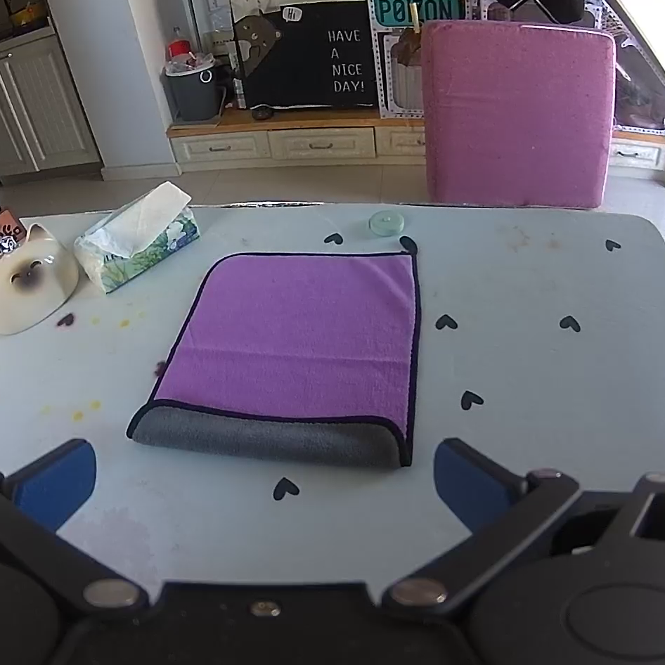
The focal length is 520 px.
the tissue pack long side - 18.0cm.
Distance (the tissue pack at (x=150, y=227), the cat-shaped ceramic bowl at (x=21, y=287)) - 20.9cm.
